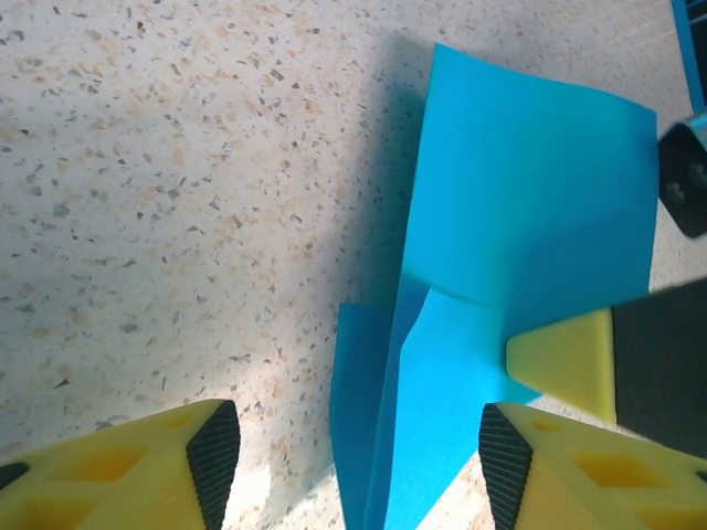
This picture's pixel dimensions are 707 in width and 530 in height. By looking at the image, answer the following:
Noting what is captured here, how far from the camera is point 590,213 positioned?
0.170 metres

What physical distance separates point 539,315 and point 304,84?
12.4 cm

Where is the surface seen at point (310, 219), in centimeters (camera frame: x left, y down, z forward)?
(1.5, -1.6, 15.6)

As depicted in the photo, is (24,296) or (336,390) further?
(336,390)

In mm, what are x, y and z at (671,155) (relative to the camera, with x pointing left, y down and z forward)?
(-127, -44, 169)

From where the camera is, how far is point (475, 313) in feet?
0.507

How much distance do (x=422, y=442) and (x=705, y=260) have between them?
0.455 m

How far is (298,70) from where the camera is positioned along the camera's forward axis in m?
0.158

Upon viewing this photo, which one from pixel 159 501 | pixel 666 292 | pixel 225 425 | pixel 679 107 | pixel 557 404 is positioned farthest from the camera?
pixel 679 107

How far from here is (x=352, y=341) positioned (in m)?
0.161

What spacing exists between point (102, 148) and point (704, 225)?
215 mm

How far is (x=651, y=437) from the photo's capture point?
12.1cm

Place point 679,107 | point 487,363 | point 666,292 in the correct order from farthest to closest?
1. point 679,107
2. point 487,363
3. point 666,292

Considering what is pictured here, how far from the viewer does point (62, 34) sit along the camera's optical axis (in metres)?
0.114

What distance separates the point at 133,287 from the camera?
0.393ft

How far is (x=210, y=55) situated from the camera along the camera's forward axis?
138 millimetres

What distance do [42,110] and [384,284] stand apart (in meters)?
0.123

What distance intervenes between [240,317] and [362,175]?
0.246 feet

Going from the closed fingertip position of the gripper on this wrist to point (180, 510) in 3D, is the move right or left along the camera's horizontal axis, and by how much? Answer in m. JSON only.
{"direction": "left", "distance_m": 0.029}

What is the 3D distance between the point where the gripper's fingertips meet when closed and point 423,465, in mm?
55

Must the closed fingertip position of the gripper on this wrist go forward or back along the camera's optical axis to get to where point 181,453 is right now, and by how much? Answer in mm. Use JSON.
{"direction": "back", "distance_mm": 25}

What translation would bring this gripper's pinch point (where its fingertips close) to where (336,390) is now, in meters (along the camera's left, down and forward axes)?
(0.007, 0.011, 0.062)

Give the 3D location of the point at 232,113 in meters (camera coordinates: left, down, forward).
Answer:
(0.040, -0.050, 0.141)

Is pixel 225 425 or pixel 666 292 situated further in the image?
pixel 666 292

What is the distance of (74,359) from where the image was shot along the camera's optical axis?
0.361 feet

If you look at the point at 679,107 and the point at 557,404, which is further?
the point at 679,107

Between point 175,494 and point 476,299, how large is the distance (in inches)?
4.66
